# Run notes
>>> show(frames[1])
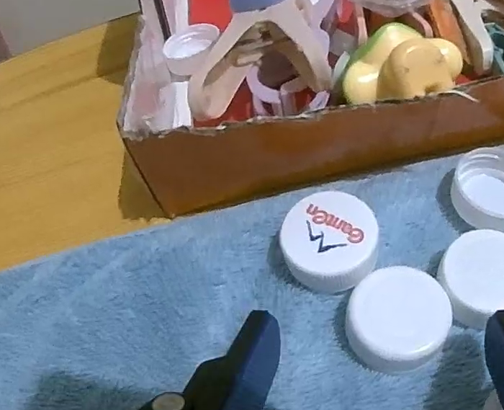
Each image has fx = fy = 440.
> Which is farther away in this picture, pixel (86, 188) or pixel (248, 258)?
Pixel (86, 188)
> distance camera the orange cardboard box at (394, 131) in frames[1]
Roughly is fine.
14 cm
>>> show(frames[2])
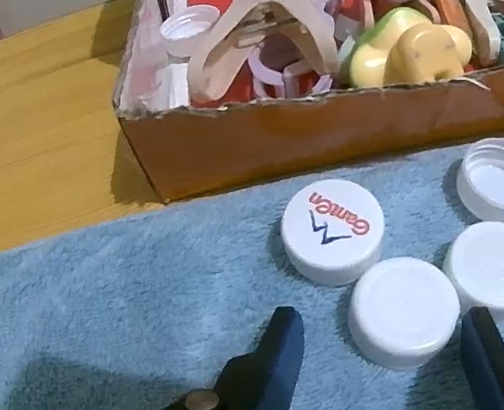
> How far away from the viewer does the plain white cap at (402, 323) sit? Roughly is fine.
11 cm
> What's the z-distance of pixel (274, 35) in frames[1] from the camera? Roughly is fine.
17 cm
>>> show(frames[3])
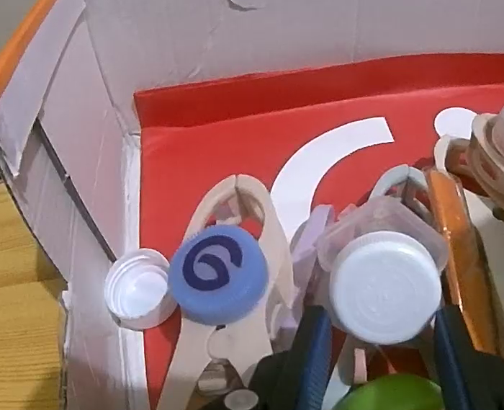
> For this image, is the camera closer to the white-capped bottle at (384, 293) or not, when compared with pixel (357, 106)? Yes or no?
Yes
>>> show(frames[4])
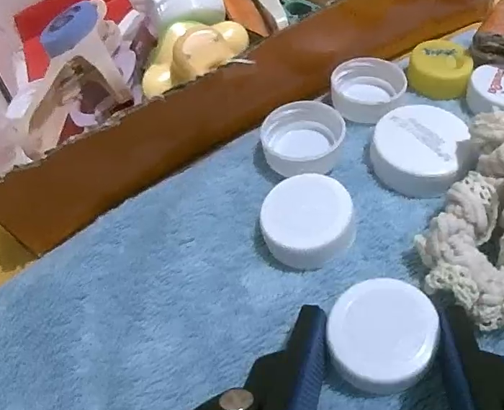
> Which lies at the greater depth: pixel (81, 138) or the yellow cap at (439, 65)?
The yellow cap at (439, 65)
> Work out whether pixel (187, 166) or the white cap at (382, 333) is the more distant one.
Pixel (187, 166)
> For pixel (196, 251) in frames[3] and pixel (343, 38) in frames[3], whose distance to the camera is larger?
Pixel (343, 38) in frames[3]
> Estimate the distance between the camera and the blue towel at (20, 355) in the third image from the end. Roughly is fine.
13 cm
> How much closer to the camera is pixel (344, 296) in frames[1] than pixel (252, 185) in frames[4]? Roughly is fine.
3 cm
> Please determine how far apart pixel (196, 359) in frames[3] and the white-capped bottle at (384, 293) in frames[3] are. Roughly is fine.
6 cm
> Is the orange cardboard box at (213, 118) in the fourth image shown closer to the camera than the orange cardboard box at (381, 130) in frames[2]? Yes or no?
No
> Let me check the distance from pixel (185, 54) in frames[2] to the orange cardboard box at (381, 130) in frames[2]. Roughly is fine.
12 cm
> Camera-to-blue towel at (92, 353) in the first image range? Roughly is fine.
14 cm
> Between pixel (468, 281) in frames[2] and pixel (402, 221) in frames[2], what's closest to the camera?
Pixel (468, 281) in frames[2]
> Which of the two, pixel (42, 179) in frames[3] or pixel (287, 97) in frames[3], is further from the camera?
Pixel (287, 97) in frames[3]
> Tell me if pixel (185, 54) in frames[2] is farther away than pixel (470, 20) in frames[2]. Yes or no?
Yes
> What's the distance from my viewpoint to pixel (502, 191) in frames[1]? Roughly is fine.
14 cm
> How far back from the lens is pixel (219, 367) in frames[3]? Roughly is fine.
12 cm
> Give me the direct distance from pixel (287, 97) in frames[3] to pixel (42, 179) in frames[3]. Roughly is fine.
14 cm
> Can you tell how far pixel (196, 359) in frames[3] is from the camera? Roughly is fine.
12 cm
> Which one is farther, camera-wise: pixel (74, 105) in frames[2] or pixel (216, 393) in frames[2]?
Pixel (74, 105) in frames[2]
